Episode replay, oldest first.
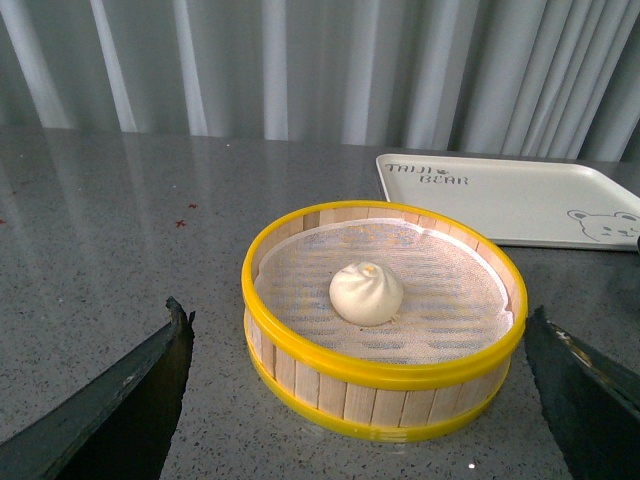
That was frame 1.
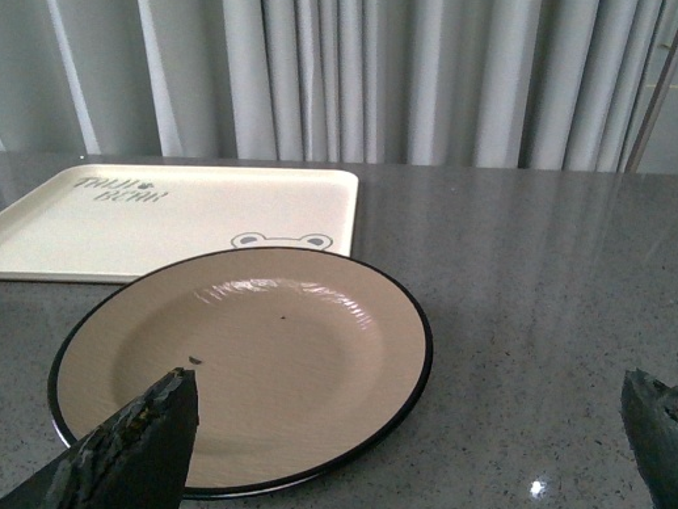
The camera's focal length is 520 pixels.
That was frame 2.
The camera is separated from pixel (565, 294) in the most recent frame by 44.3cm.
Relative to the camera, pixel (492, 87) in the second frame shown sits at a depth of 68.2cm.
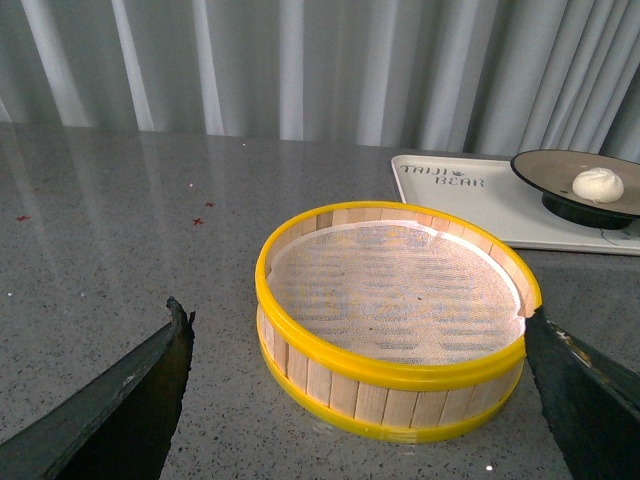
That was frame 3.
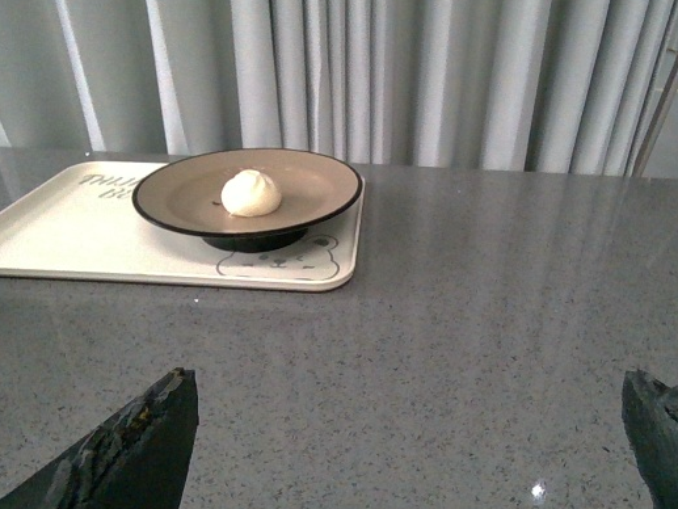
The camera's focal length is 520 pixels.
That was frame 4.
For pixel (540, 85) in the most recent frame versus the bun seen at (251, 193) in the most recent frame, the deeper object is pixel (540, 85) in the most recent frame.
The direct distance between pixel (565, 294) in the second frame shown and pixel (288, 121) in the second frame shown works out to 43.4cm.
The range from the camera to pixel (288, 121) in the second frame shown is 71.2cm.
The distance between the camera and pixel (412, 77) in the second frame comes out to 69.0cm.
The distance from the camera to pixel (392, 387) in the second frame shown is 29.0cm.
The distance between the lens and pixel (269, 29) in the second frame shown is 66.1cm.
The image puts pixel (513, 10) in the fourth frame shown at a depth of 62.7cm.
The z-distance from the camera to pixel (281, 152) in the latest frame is 61.7cm.
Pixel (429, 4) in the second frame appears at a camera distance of 63.2cm.
